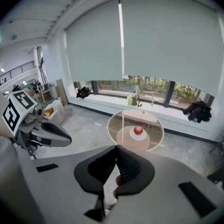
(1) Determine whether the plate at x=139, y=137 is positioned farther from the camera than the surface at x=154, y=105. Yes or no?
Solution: No.
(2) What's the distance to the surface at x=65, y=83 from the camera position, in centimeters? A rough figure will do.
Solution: 190
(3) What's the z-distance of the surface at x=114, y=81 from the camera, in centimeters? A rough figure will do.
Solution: 150
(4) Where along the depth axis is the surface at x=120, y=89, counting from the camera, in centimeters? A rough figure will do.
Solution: 155
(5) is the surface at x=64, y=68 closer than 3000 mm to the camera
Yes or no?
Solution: Yes.
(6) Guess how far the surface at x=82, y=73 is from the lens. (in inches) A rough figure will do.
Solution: 62
